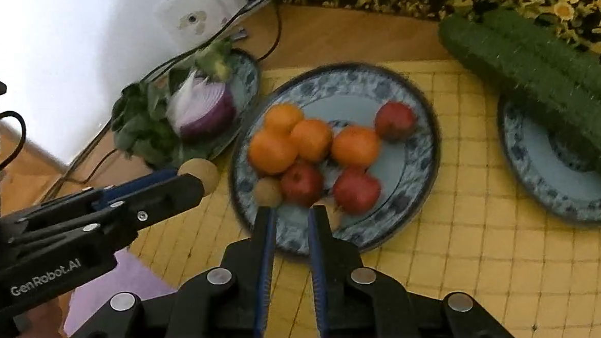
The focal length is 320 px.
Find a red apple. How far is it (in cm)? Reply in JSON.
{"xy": [356, 191], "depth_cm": 20.0}
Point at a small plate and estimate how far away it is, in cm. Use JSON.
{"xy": [342, 94], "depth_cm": 28.0}
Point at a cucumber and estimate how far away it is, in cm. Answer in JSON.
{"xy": [561, 103], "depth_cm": 14.6}
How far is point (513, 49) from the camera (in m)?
0.177
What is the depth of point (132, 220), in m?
0.130
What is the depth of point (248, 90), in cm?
33.6
